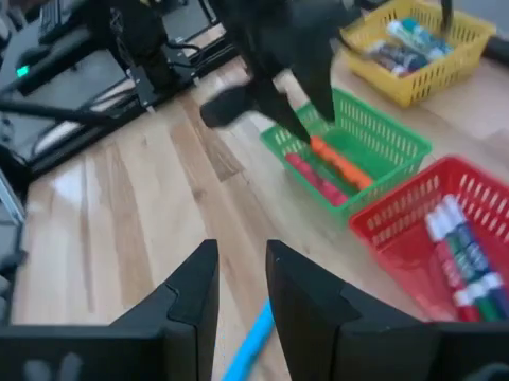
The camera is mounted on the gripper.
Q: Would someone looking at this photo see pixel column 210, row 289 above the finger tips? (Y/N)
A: N
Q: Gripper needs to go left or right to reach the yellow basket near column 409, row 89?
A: right
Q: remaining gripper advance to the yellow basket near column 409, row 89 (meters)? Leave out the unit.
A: 0.315
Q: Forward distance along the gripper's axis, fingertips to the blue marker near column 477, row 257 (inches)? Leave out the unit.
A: 5.8
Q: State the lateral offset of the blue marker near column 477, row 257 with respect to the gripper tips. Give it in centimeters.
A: 21.0 to the right
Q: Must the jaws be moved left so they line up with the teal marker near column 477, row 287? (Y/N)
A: N
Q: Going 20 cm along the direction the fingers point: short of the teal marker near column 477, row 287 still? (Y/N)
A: N
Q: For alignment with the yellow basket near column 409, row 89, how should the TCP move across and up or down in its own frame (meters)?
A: 0.220 to the right, then 0.029 up
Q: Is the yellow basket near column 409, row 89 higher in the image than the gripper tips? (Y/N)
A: Y
